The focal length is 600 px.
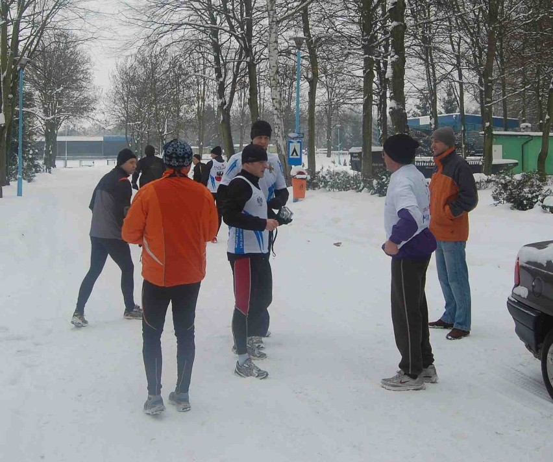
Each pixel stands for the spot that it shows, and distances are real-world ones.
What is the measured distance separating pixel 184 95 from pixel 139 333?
31.3m

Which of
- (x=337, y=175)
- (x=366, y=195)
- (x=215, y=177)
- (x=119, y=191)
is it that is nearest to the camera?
(x=119, y=191)

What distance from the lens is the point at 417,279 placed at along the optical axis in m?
4.50

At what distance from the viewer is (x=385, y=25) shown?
18531 mm

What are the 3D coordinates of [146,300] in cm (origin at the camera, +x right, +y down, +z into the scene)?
(-90, 48, 413)

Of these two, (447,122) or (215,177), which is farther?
(447,122)

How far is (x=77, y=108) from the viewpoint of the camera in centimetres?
4516

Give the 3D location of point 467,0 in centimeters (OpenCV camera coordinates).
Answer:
(621, -747, 1948)

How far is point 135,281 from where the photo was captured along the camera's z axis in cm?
880

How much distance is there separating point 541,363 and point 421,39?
16097 millimetres

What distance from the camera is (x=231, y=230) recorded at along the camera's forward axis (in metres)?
5.12

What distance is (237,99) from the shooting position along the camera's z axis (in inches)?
1998

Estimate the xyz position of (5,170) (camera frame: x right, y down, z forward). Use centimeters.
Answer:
(-1150, -258, 2545)

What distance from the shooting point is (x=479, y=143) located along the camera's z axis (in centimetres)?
4078

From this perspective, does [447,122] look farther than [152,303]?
Yes

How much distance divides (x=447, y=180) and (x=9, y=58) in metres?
19.2

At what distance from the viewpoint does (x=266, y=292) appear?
17.1 ft

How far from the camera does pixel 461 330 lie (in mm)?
5848

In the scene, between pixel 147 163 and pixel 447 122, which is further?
pixel 447 122

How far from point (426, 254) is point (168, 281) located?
190 cm

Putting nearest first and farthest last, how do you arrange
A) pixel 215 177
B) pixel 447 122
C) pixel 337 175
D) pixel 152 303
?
1. pixel 152 303
2. pixel 215 177
3. pixel 337 175
4. pixel 447 122

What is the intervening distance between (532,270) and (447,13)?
1518 cm

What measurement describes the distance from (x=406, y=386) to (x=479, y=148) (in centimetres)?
3773
